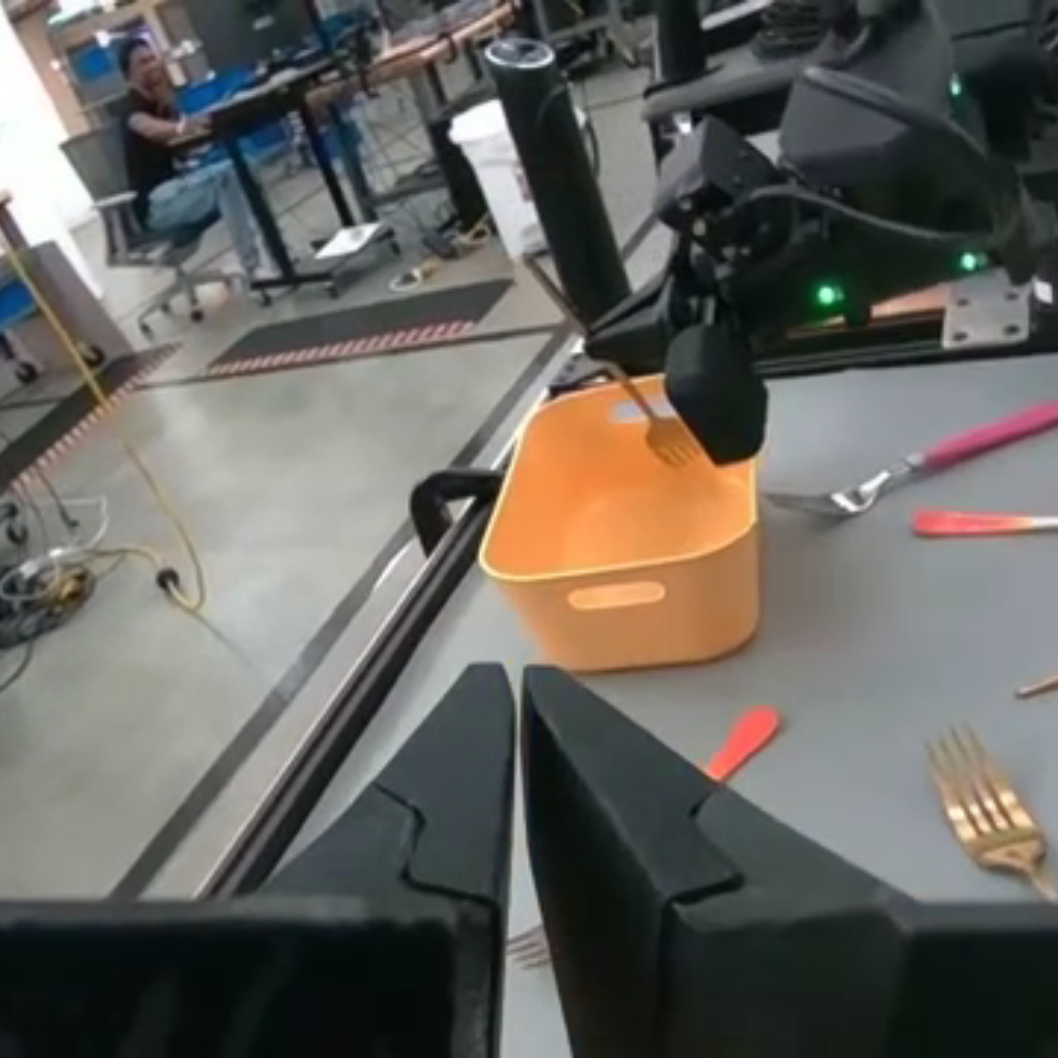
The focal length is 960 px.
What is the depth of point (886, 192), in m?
0.39
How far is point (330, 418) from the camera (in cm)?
338.4
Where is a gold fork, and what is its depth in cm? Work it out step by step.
Pixel: (1003, 841)
Opposite edges: (960, 843), (1022, 803)
Size in pixels = √((1022 - 960)² + (843 - 803)²) = 74 px
Actual size ≈ 2.9 cm
Distance = focal length × actual size / size in pixels = 960 × 2.9 / 74 = 37.6 cm
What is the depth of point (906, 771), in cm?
40.1
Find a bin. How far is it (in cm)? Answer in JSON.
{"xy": [645, 574], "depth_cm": 44.7}
